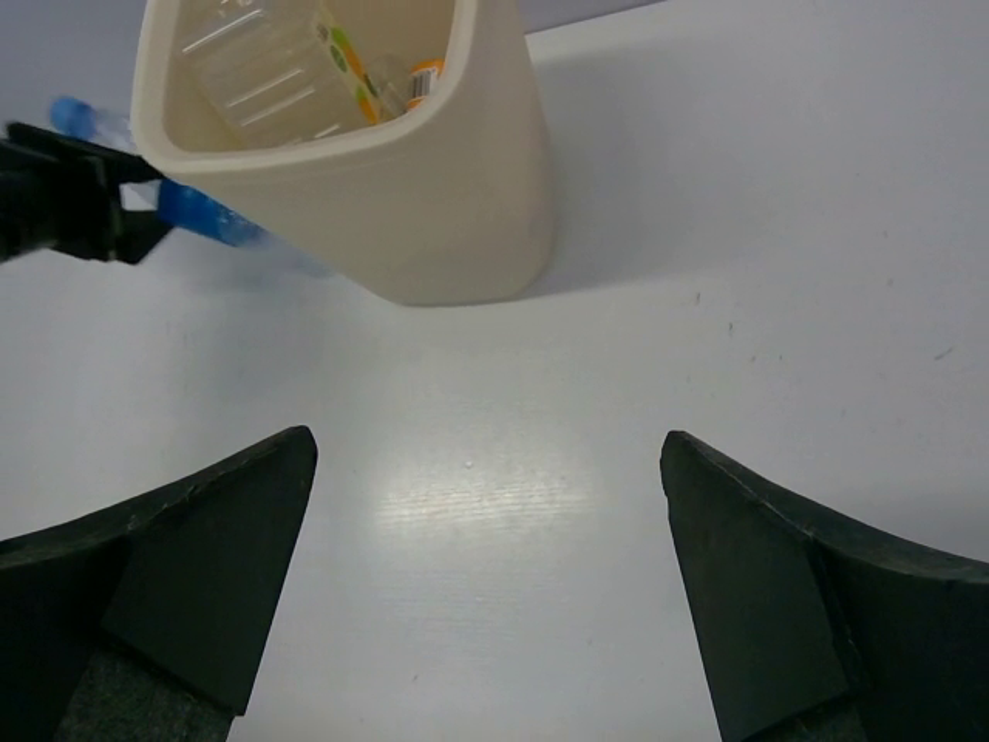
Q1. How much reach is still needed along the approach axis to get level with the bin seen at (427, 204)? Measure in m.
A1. 0.212 metres.

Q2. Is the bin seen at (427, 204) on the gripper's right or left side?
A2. Left.

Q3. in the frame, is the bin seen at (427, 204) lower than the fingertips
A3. No.

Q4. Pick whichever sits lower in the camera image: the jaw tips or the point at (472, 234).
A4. The jaw tips.

